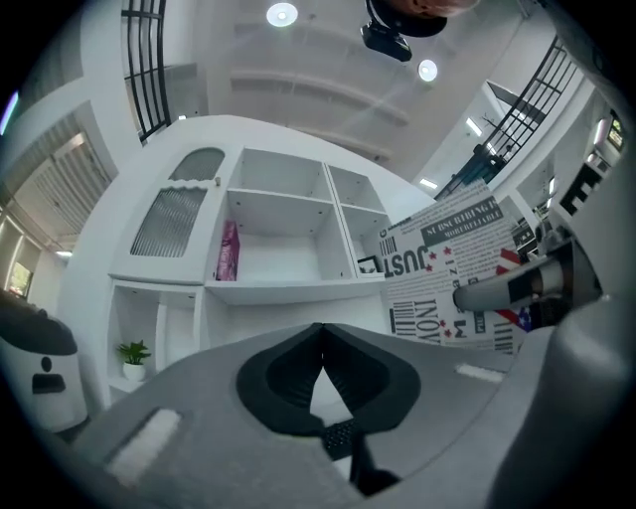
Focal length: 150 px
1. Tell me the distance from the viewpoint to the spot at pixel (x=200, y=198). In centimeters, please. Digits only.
36.9
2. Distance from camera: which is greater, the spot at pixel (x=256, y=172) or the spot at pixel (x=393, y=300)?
spot at pixel (x=256, y=172)
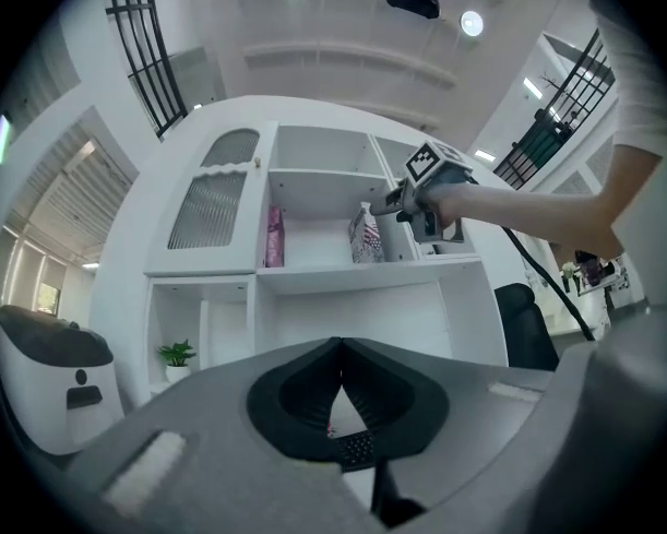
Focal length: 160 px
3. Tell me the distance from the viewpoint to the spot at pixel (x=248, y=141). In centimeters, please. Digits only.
46.1
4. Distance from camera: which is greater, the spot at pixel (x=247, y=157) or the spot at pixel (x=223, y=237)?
spot at pixel (x=247, y=157)
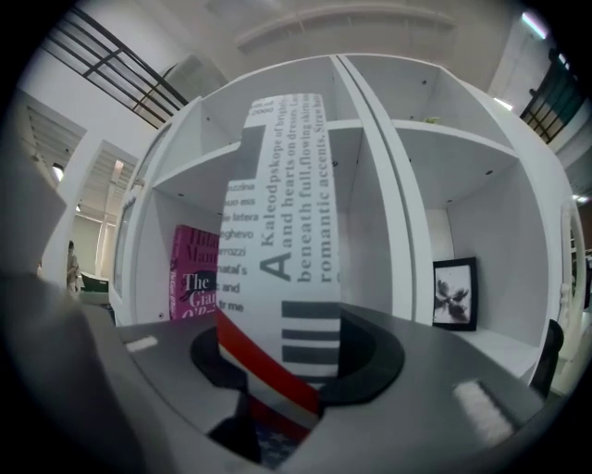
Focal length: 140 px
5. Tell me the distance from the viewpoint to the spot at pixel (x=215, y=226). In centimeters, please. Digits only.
39.3
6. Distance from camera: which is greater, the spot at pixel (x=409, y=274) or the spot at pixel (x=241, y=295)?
spot at pixel (x=409, y=274)
